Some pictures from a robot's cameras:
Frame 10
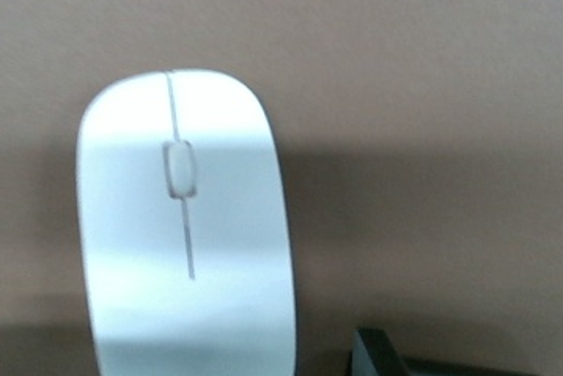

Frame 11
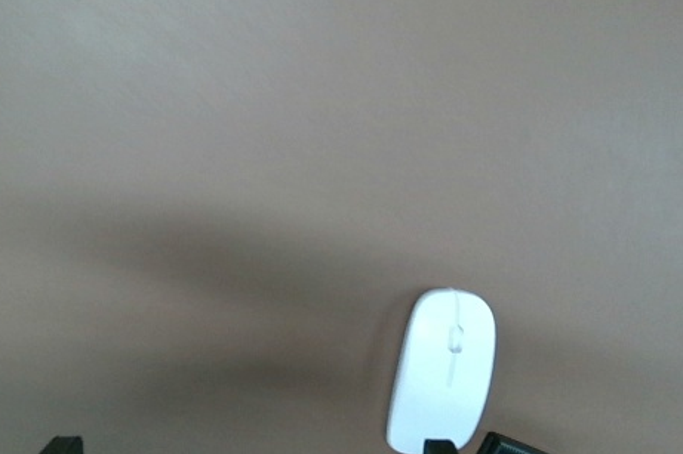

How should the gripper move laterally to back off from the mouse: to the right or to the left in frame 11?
left

